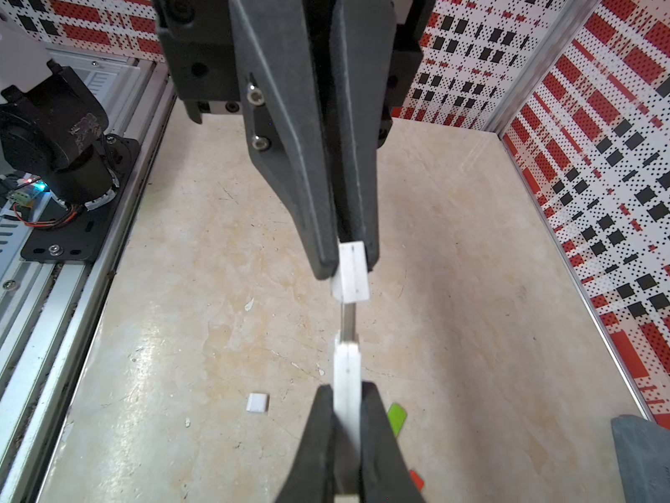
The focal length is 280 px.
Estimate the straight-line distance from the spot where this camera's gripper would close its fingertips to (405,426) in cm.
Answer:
28.3

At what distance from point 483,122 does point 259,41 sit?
31.91 inches

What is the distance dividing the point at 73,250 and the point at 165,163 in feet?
0.555

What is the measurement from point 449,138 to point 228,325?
0.584 meters

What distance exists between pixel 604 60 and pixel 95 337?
2.836 ft

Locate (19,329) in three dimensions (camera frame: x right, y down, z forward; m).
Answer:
(-0.327, 0.075, 0.304)

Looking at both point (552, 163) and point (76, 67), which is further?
point (552, 163)

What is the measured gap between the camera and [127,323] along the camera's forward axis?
32.7 cm

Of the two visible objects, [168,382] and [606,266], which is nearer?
[168,382]

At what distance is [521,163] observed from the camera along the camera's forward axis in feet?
2.163

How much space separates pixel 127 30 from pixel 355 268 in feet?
2.280

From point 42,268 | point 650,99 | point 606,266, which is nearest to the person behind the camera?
point 42,268

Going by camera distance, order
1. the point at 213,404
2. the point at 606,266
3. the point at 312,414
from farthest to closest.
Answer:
1. the point at 606,266
2. the point at 213,404
3. the point at 312,414

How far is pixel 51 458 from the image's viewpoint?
263 mm

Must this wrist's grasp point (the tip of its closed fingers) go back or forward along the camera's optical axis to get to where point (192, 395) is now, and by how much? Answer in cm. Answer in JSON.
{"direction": "forward", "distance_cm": 20.9}

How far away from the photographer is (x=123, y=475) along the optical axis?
26.5 cm

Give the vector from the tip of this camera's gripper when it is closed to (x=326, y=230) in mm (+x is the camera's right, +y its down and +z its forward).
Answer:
(-6, -55, -14)

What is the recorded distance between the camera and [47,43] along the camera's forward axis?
528mm

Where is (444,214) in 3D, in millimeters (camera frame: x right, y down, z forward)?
(202, -63, 511)

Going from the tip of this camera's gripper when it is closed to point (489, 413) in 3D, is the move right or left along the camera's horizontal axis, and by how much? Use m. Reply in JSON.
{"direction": "right", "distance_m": 0.193}

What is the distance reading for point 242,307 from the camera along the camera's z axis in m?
0.359

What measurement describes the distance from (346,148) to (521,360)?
0.445m

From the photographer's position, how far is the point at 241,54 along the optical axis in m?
0.088

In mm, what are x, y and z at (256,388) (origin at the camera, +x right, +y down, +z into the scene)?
(-87, 142, 319)

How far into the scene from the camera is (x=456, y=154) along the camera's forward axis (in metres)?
0.610

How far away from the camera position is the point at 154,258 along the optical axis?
14.53 inches

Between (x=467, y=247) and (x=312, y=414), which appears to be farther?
(x=467, y=247)
